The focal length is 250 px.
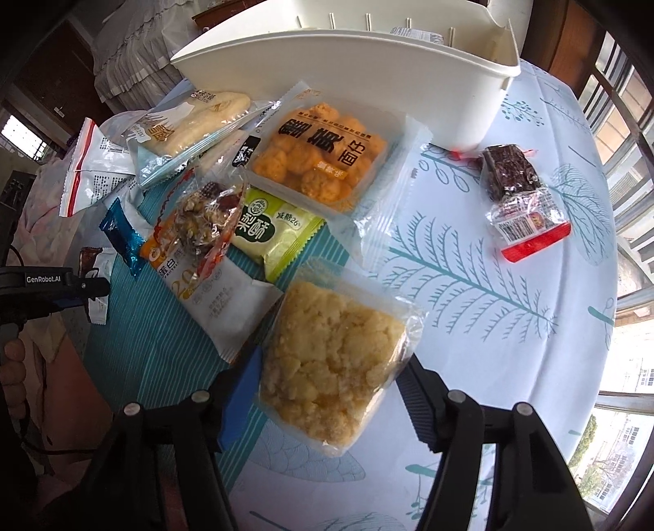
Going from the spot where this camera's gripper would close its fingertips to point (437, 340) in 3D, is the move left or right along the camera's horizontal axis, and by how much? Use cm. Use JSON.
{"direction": "right", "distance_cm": 5.9}

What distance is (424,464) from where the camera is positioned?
10.8cm

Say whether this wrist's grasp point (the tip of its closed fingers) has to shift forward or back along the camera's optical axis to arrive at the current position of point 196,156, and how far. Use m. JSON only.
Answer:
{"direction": "forward", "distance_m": 0.030}

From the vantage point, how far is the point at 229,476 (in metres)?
0.124

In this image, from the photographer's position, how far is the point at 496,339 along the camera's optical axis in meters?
0.118

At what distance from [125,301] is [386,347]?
0.222m

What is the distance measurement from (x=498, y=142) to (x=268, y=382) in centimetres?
23.6

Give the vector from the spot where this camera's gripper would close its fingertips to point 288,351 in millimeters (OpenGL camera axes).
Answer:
(-18, 6, 24)

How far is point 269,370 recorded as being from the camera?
10.8 cm

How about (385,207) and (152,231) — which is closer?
(385,207)

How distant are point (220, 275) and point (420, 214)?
0.414ft

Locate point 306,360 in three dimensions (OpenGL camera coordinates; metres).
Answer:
(-0.009, -0.033, -0.102)

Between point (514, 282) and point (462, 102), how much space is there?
111 millimetres

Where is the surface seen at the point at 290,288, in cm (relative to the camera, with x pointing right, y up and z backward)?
(-1.7, -0.3, -11.2)

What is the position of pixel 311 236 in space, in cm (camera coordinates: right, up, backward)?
(-1.0, 2.7, -15.0)

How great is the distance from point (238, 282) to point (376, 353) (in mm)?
86

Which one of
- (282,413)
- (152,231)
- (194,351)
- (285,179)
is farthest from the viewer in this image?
(152,231)

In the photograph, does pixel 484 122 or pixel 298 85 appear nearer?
pixel 484 122

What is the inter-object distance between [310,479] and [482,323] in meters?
0.138

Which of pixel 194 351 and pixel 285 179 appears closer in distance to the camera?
pixel 285 179

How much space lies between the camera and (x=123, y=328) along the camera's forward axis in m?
0.166

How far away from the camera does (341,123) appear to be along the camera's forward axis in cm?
13.1

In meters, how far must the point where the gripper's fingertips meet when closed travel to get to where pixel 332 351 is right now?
0.031

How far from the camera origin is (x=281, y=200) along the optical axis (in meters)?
0.145

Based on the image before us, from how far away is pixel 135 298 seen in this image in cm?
17.1

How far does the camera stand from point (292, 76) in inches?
5.41

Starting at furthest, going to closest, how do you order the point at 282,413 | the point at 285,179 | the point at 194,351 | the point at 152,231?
the point at 152,231 > the point at 194,351 > the point at 285,179 > the point at 282,413
